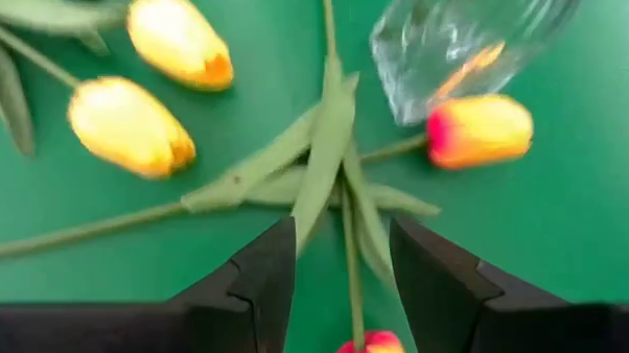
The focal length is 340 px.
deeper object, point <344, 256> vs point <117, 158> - point <344, 256>
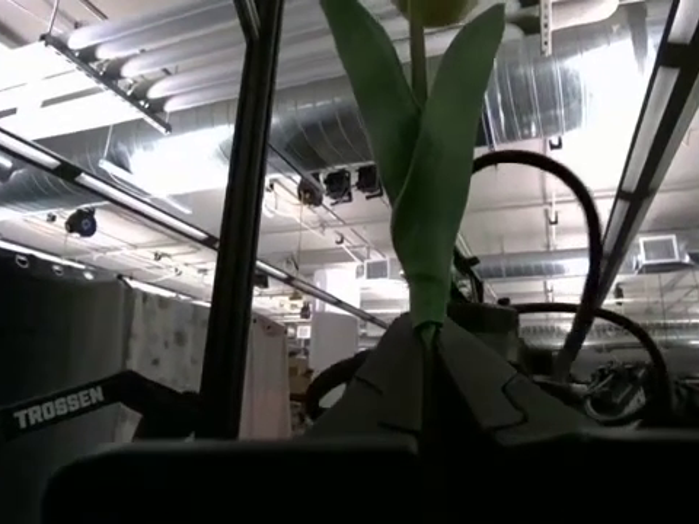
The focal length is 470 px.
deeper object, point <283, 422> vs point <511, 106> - point <283, 422>
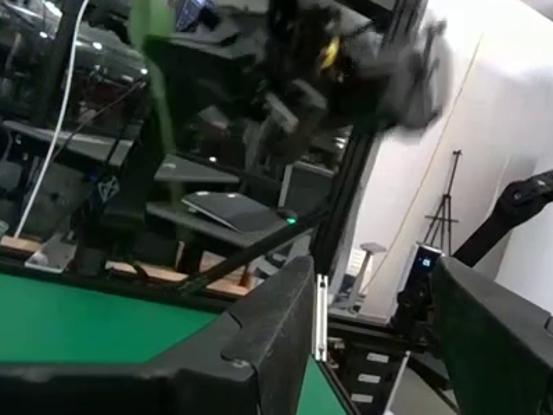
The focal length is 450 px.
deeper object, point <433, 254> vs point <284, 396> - point <433, 254>
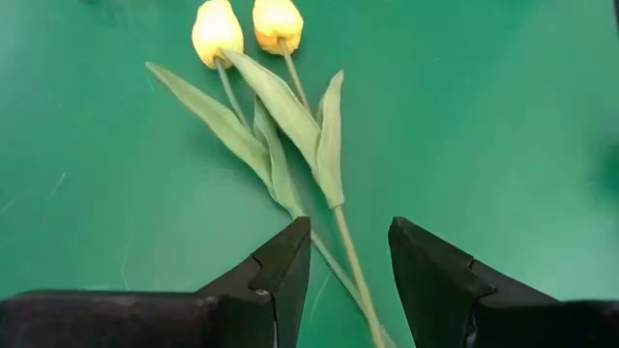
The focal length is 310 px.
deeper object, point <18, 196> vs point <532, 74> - point <532, 74>
